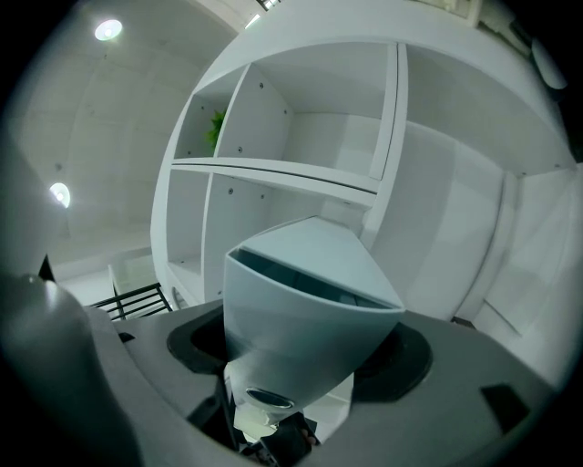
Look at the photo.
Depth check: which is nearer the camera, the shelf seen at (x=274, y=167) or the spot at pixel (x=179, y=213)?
It's the shelf seen at (x=274, y=167).

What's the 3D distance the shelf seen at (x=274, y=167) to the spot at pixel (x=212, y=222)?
About 21.4 centimeters, straight-line.

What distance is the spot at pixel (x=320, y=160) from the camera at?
Close to 38.9 centimeters.

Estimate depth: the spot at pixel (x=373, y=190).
The spot at pixel (x=373, y=190) sits about 13.9 centimeters away.

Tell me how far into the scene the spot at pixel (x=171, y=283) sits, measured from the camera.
44.4 centimeters from the camera.

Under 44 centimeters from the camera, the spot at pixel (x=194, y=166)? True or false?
true

